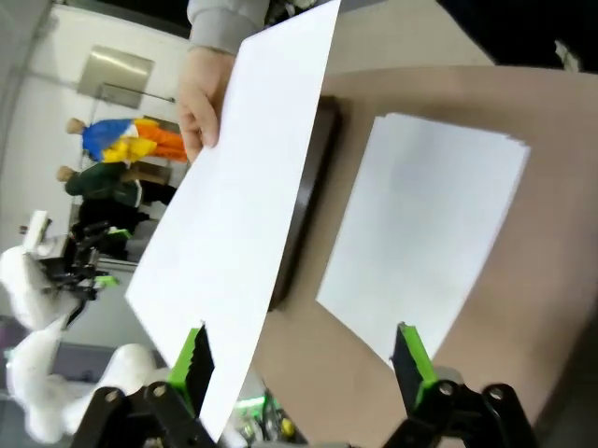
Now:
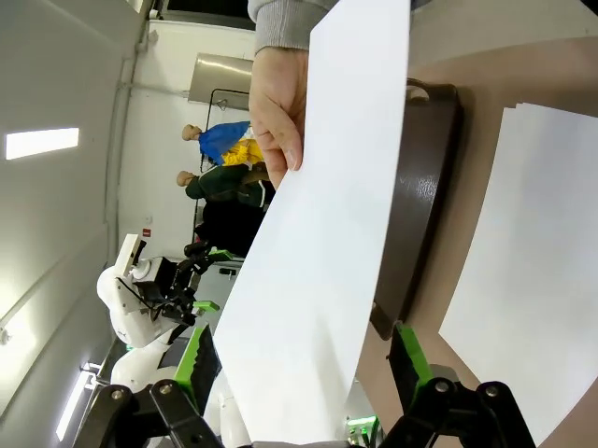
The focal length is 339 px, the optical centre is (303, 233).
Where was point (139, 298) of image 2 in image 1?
[43, 275]
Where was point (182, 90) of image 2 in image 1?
[72, 81]
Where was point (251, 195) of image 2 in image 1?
[127, 194]
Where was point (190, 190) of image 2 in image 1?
[69, 186]
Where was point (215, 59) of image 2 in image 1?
[107, 52]
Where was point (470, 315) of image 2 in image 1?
[342, 285]
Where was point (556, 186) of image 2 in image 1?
[413, 178]
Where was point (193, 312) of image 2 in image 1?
[96, 286]
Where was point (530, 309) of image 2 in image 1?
[392, 274]
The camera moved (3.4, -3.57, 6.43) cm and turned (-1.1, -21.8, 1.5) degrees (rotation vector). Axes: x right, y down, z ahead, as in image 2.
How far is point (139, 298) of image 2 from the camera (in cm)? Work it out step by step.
Match in image 1: (43, 275)
Lens distortion: too large to triangulate
Estimated depth ≈ 54.4 cm
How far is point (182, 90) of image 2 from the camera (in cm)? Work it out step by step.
Match in image 1: (72, 81)
Lens distortion: too large to triangulate
Estimated depth ≈ 362.3 cm
